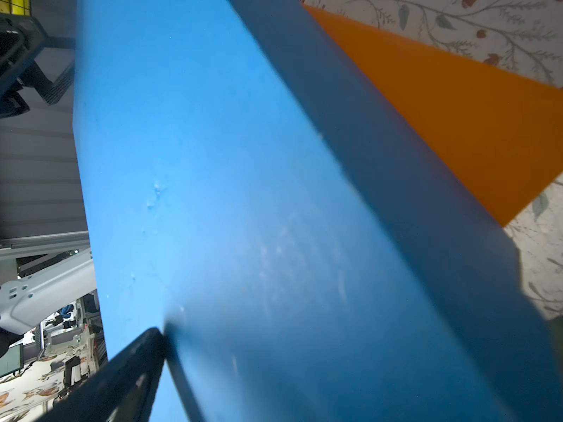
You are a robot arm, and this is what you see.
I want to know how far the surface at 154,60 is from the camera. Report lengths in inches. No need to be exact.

3 inches

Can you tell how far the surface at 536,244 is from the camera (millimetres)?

185 millimetres

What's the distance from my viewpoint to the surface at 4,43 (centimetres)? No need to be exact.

16 centimetres

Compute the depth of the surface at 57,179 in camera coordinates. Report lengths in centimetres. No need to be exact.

55 centimetres

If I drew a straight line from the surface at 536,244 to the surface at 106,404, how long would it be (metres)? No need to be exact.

0.27 metres

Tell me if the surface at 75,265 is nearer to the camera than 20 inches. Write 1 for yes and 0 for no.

1

